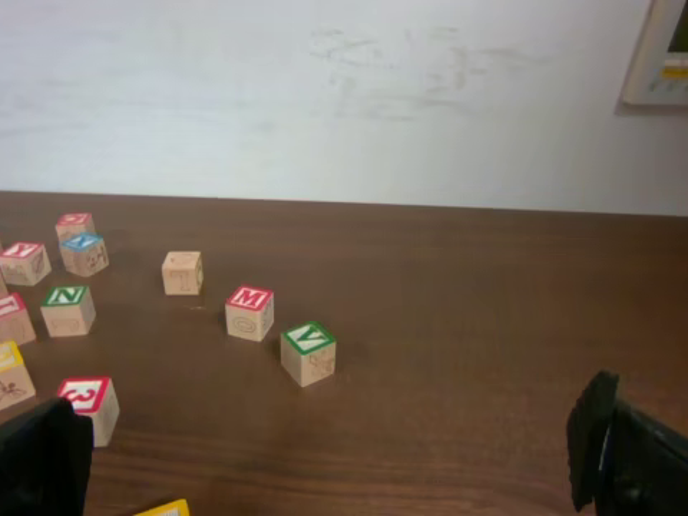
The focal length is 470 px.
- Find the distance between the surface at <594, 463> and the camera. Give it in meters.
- 0.088 meters
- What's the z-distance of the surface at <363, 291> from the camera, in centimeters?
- 44.7 centimeters
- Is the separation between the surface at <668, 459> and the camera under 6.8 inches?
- Yes
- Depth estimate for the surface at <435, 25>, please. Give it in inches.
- 21.0 inches
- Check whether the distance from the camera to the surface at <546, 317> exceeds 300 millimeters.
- Yes
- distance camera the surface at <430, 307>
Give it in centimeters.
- 43.0 centimeters
